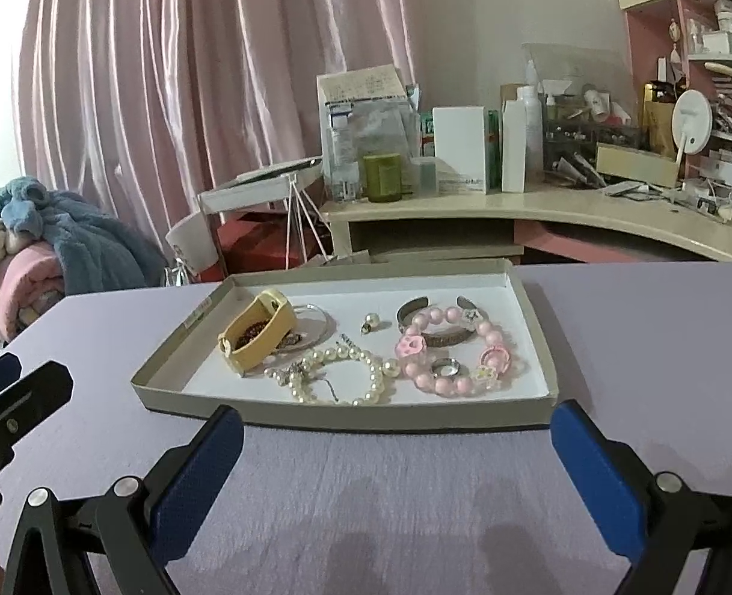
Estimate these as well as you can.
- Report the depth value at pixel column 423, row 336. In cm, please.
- 28.0 centimetres
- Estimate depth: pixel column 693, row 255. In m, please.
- 0.469 metres
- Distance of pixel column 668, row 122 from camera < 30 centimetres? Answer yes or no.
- no
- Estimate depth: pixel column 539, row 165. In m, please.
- 0.816 metres
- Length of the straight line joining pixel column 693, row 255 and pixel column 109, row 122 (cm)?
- 167.0 centimetres
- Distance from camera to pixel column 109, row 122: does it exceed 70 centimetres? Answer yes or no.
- yes
